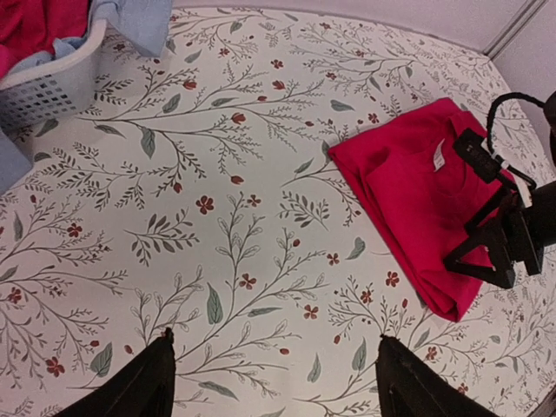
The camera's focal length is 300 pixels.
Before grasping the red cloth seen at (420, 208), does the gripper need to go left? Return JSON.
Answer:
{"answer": false}
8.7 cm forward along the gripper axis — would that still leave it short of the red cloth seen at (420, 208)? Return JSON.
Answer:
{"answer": true}
